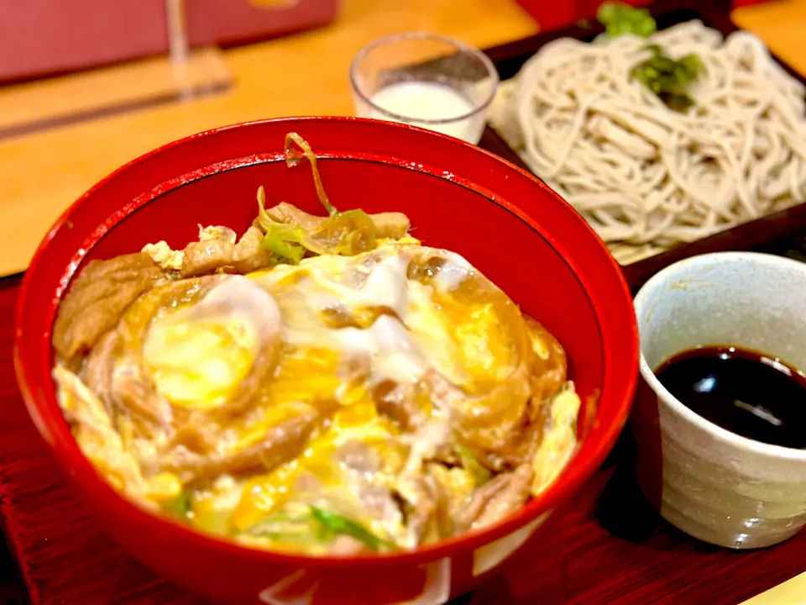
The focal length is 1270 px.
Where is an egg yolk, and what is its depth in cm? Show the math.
Location: (198, 359)
Edge pixels: (145, 364), (253, 355)
Size in the image = sqrt((253 - 145)^2 + (364 - 355)^2) = 108 px
True size ≈ 2.8 cm
Distance = focal length * true size / size in the image = 1270 * 2.8 / 108 = 32.9 cm
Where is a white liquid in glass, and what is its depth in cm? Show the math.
Location: (426, 107)
Edge pixels: (374, 94), (476, 121)
Size in the image = sqrt((476 - 374)^2 + (121 - 94)^2) = 106 px
True size ≈ 4.6 cm
Distance = focal length * true size / size in the image = 1270 * 4.6 / 106 = 55.1 cm
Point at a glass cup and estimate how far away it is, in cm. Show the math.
Location: (424, 83)
Edge pixels: (350, 70), (493, 97)
Size in the image = sqrt((493 - 350)^2 + (97 - 70)^2) = 146 px
True size ≈ 6.4 cm
Distance = focal length * true size / size in the image = 1270 * 6.4 / 146 = 55.7 cm
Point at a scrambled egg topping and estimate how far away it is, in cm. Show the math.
Location: (323, 383)
Edge pixels: (71, 417), (571, 387)
Size in the image = sqrt((571 - 71)^2 + (417 - 387)^2) = 501 px
True size ≈ 12.9 cm
Distance = focal length * true size / size in the image = 1270 * 12.9 / 501 = 32.7 cm
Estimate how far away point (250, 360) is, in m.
0.33
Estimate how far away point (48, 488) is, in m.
0.37
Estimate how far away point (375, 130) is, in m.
0.37
